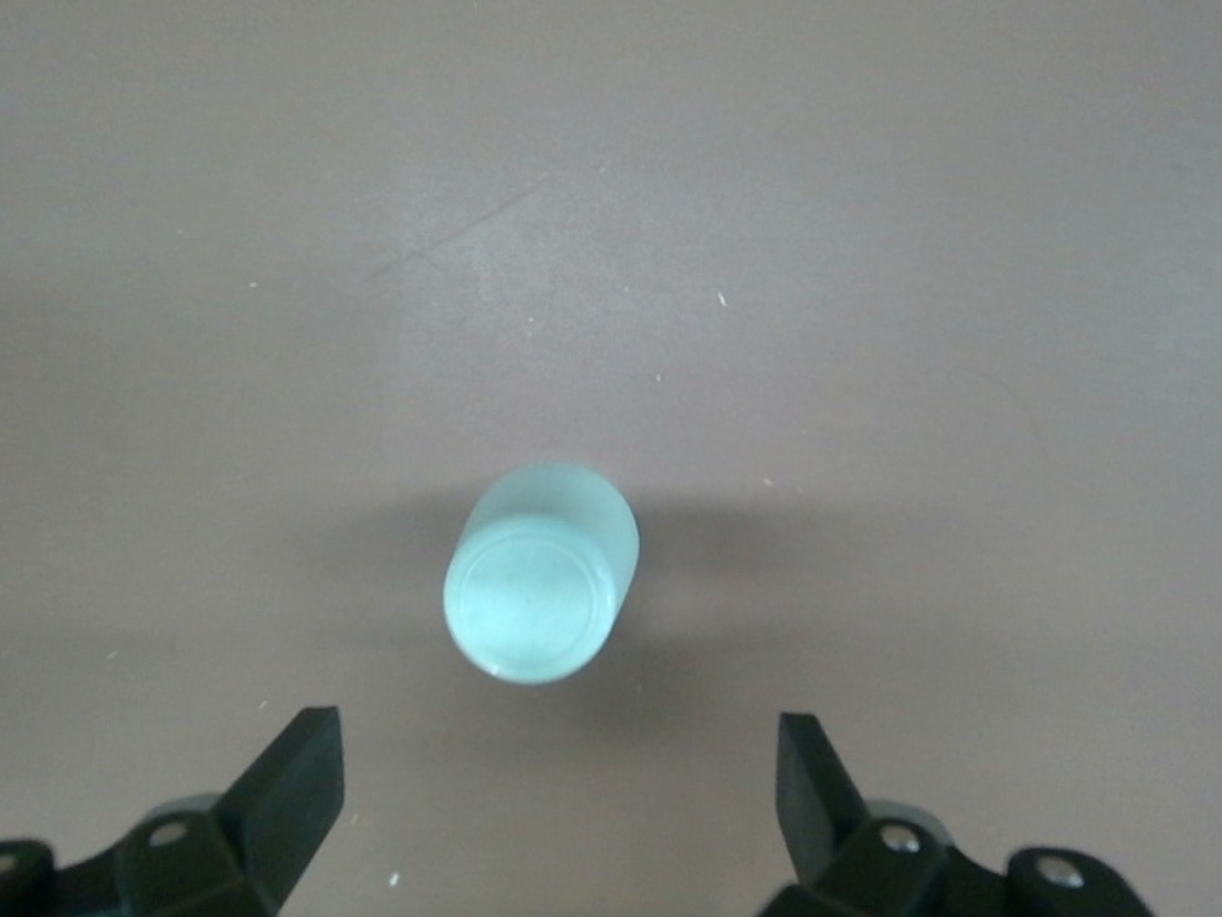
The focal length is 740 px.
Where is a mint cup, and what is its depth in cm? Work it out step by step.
Location: (548, 543)
Endpoints: (459, 540), (621, 603)
Size in the image = sqrt((621 - 459)^2 + (603 - 540)^2) = 174 px
Real size: about 5.7 cm
Distance = focal length * real size / size in the image = 740 * 5.7 / 174 = 24.2 cm
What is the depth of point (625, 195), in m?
0.304
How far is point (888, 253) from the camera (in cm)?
30.6
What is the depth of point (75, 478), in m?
0.317
